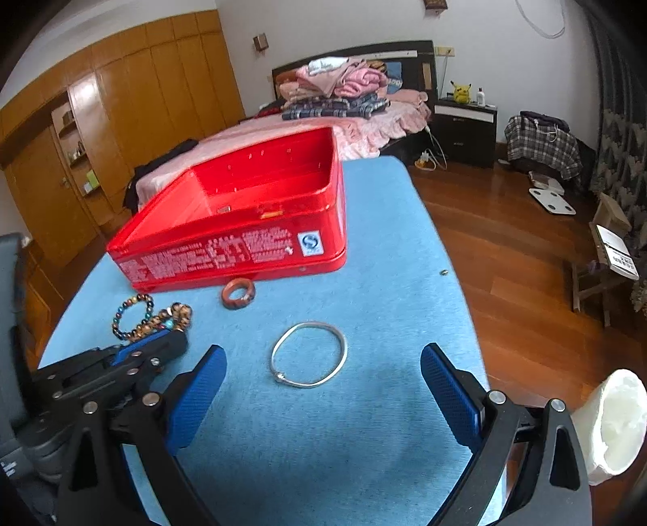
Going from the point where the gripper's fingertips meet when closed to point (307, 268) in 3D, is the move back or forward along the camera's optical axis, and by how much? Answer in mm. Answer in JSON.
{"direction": "forward", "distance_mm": 61}

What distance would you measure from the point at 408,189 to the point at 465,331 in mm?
201

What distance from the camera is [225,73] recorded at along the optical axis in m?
2.480

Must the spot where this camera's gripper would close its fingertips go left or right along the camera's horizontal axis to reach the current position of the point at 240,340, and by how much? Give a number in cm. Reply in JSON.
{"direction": "left", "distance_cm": 5.8}

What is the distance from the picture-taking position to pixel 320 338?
153mm

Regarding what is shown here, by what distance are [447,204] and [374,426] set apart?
130.0cm

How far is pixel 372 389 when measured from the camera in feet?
0.400

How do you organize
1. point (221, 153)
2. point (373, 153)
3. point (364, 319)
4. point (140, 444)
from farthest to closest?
point (373, 153)
point (221, 153)
point (364, 319)
point (140, 444)

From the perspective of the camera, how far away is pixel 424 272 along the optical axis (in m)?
0.174

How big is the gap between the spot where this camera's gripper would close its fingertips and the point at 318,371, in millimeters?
20

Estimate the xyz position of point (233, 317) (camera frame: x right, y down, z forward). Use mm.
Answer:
(-68, 31, 178)

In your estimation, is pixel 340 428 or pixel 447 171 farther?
pixel 447 171

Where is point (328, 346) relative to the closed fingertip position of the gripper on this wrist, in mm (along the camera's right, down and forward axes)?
(2, 6, 18)

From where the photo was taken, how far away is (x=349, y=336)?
0.149 m

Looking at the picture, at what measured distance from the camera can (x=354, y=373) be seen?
131mm

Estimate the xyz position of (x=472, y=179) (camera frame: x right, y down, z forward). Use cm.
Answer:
(97.4, -63.1, 133.1)

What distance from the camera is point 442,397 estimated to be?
0.083m

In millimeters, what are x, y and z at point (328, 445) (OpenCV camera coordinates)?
(2, 85, 104)

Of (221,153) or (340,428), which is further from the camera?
(221,153)

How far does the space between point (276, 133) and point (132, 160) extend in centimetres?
245.6

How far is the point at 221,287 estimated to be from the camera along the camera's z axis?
0.206m

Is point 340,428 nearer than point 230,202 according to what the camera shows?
Yes

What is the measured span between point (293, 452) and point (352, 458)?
1.17 inches

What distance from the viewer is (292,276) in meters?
0.197

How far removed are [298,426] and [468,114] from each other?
76.36 inches

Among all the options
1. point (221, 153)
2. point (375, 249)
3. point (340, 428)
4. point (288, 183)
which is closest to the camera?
point (340, 428)

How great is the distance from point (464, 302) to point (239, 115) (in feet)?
12.998
